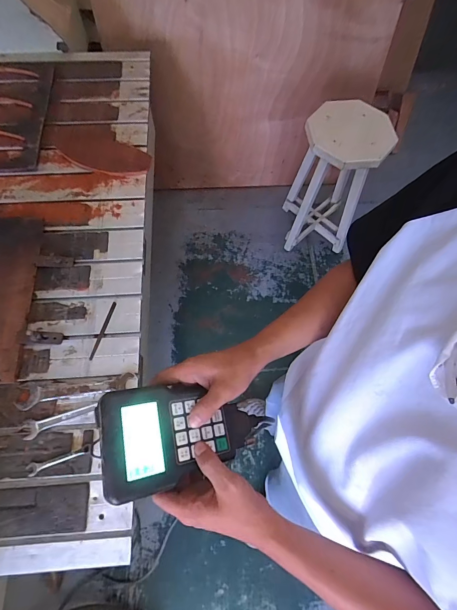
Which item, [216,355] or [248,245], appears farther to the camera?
[248,245]

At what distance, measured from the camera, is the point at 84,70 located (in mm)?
1134

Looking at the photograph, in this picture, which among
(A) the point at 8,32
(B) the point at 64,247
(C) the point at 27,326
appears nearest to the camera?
(C) the point at 27,326

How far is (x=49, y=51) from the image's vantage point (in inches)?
44.59

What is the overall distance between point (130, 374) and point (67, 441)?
0.183 metres

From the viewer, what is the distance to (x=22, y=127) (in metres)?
0.995

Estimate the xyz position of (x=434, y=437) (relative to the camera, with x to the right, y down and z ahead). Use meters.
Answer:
(0.154, 0.099, 0.245)

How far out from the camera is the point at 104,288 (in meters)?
0.825

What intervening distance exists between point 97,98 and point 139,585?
169.3 cm

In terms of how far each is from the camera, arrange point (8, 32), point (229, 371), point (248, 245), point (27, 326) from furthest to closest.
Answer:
point (248, 245)
point (8, 32)
point (27, 326)
point (229, 371)

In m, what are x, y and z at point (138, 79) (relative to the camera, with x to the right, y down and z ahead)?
(-0.308, -0.769, 1.113)

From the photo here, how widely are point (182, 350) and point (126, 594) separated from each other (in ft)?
2.963

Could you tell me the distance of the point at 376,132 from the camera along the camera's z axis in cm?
124.8

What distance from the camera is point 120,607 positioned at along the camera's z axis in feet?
3.771

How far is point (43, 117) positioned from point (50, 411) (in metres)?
0.851

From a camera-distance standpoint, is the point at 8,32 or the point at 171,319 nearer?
the point at 8,32

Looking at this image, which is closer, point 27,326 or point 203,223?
point 27,326

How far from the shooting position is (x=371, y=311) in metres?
0.331

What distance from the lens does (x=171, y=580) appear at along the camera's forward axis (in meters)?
1.198

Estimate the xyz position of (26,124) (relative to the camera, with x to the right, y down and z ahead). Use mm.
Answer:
(-617, -552, 998)

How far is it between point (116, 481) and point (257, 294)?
1.372 metres

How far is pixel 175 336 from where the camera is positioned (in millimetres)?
1538

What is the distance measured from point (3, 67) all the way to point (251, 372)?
4.526 feet
